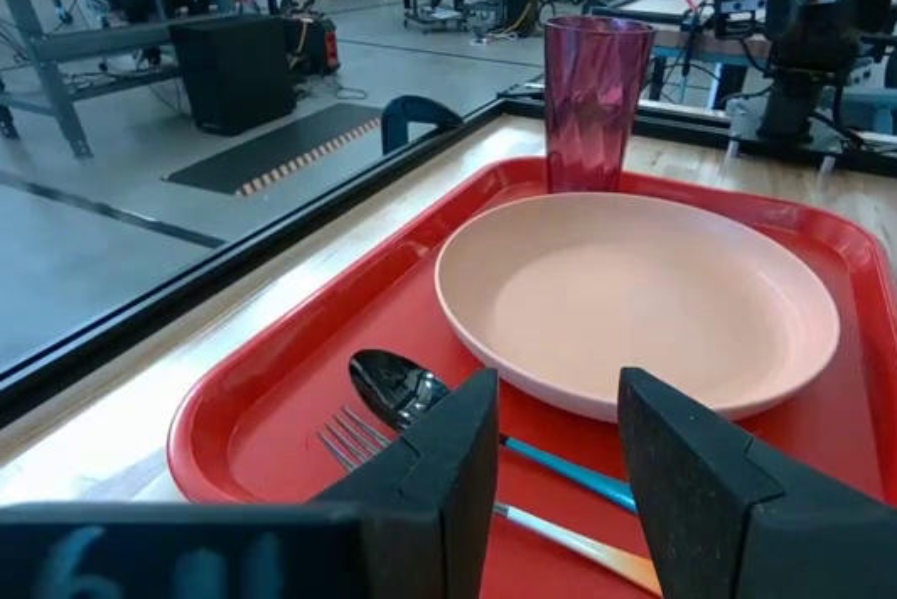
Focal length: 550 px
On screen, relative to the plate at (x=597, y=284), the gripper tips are lower.
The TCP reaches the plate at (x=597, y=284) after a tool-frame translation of 48 mm right, 69 mm down and 280 mm forward.
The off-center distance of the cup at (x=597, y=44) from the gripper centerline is 49 mm right.
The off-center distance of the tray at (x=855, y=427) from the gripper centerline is 176 mm right.
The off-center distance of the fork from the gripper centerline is 92 mm left.
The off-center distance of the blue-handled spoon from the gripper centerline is 70 mm left.
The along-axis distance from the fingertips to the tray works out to 159 mm.
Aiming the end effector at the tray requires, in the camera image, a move down.
